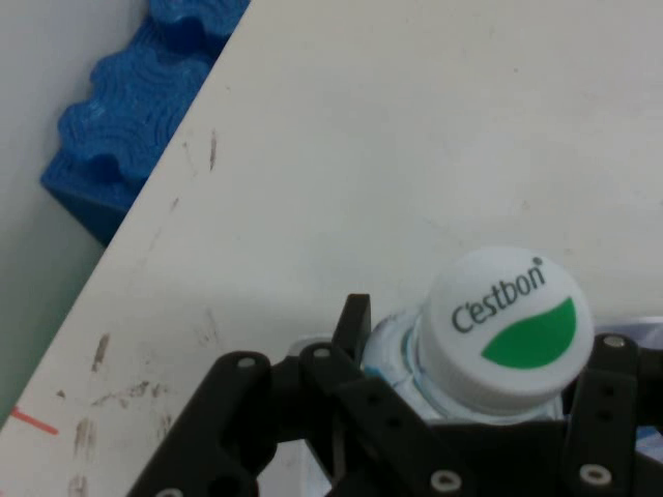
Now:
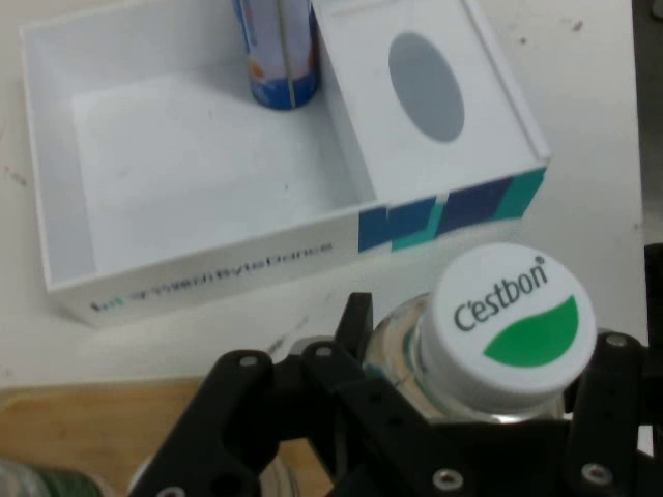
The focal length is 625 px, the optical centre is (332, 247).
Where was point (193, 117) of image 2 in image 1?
hidden
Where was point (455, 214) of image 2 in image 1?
out of view
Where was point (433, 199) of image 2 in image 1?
out of view
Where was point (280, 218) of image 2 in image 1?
out of view
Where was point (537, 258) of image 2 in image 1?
moved
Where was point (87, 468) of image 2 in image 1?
out of view
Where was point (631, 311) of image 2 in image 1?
out of view
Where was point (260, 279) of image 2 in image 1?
out of view
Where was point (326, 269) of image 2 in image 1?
out of view
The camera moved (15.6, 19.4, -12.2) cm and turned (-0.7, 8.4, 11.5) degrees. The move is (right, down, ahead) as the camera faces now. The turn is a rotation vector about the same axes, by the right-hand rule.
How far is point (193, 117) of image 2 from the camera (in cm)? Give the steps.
Same point in image 1: hidden, so can't triangulate
Depth ≈ 48.0 cm
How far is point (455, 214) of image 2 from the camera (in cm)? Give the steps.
Same point in image 1: out of view, so can't triangulate
Depth ≈ 40.6 cm
